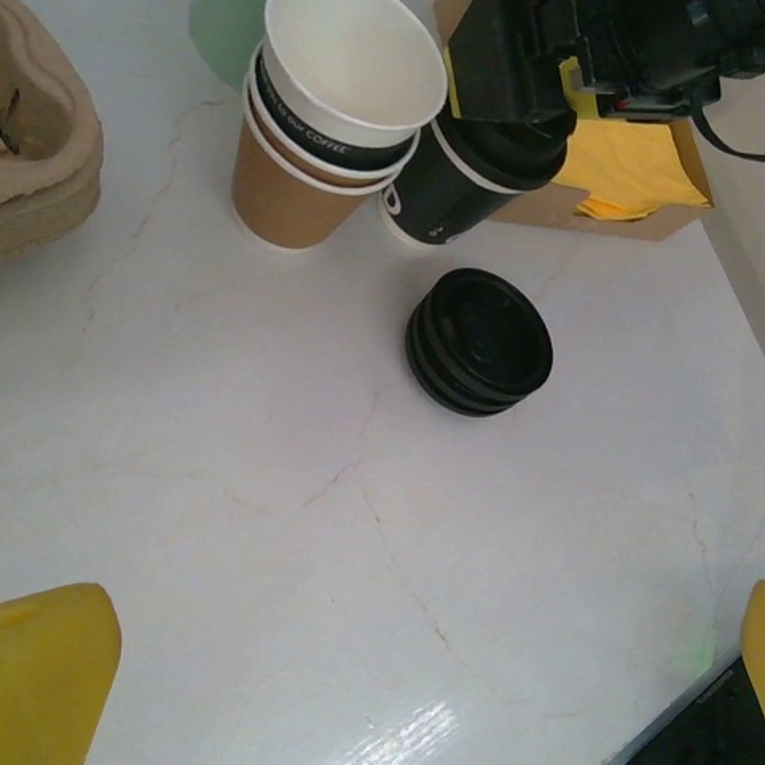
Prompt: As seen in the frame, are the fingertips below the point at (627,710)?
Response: No

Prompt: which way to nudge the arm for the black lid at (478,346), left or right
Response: Right

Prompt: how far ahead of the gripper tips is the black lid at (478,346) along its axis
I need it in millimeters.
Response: Roughly 294 mm

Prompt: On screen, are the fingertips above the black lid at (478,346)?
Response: No

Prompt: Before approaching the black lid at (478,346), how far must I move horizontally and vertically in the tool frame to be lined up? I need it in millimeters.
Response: Right 34 mm, then down 78 mm

